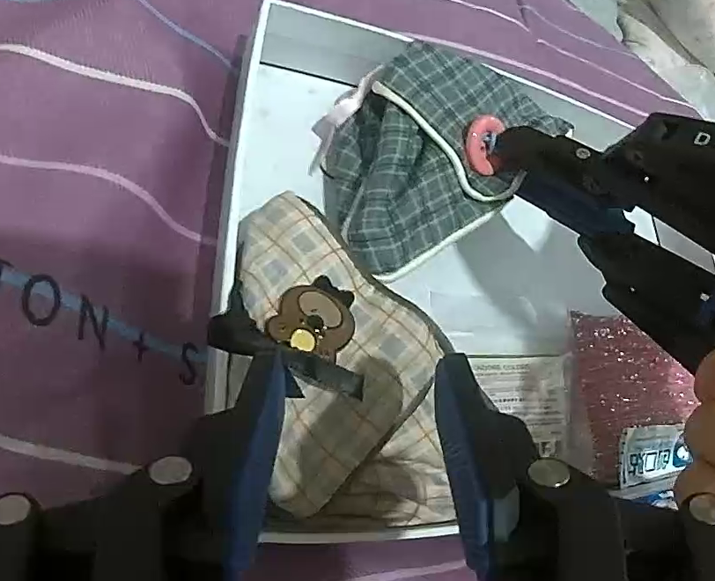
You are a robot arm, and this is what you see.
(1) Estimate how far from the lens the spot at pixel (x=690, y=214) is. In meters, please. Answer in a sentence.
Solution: The z-distance from the camera to the spot at pixel (x=690, y=214) is 0.148 m.
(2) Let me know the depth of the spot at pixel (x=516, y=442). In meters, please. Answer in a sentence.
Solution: The distance between the lens and the spot at pixel (x=516, y=442) is 0.089 m.
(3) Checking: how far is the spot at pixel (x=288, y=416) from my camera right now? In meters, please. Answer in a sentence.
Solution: The spot at pixel (x=288, y=416) lies at roughly 0.140 m from the camera.
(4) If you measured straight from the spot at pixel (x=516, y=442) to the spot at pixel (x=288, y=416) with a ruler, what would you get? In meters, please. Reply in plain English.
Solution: Straight-line distance, the spot at pixel (x=516, y=442) to the spot at pixel (x=288, y=416): 0.069 m.
